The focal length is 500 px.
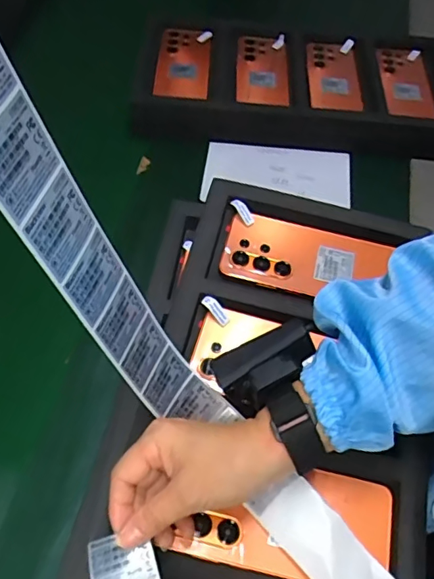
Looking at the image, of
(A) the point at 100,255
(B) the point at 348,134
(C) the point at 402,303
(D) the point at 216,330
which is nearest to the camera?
(A) the point at 100,255

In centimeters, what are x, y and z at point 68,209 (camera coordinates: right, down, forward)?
(-6.8, -3.6, 23.4)

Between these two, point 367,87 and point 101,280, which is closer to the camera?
point 101,280

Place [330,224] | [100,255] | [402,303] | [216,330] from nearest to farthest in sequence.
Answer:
[100,255]
[402,303]
[216,330]
[330,224]

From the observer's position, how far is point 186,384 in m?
0.358

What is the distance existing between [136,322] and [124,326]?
12mm

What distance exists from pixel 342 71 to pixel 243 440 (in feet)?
2.150

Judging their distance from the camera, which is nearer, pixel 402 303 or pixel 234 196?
pixel 402 303

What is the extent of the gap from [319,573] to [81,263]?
249mm

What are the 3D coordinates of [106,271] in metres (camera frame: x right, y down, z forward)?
(-0.058, -0.009, 0.265)

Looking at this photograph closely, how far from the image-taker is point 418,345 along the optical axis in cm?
29.2

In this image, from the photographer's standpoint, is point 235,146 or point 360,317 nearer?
point 360,317

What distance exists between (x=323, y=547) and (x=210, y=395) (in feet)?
0.418

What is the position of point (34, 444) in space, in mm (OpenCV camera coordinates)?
(-190, 162, 519)

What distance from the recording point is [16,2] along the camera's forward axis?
1.695 meters

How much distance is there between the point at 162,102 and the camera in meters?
0.720

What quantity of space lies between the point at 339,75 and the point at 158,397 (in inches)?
24.94

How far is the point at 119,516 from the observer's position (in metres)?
0.308

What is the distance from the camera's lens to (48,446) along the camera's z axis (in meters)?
0.520

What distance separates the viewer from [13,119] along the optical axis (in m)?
0.199

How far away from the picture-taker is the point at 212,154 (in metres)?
0.752

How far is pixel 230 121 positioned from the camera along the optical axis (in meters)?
0.726

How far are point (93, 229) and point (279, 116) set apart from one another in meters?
0.535
